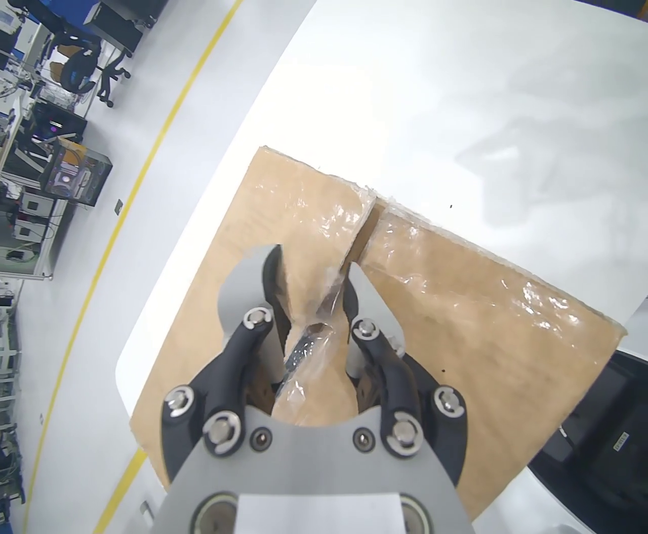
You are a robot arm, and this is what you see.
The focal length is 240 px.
**Compute the norm of the vector from the spot at (95,344) to the spot at (562,186). (Unit: mm)**
about 2732 mm

**Compute the norm of the vector from the spot at (359,145) to the spot at (519,253). (Unit: mm)**
about 237 mm

**Compute the norm of the vector from the spot at (440,322) to the spot at (91,468). (Unit: mm)**
about 2976 mm

**Give the depth of the spot at (359,145) relative to the camera. (Unit: mm)**
about 337 mm

**Can you tell how far the spot at (91,468) is from the camera (mm)?**
about 1769 mm

**Which of the spot at (440,322) and the spot at (562,186) is at the front, depth-wise?**
the spot at (440,322)

